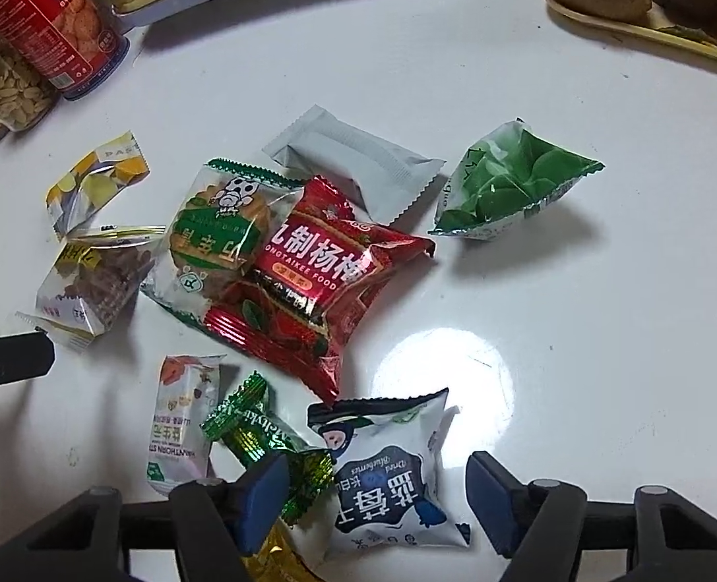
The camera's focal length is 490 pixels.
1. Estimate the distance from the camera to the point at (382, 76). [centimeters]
~25.1 cm
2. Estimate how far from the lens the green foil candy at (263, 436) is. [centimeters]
~17.3 cm
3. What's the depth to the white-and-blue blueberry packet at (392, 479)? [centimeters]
~14.4 cm
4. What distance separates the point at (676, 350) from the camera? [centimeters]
~15.8 cm
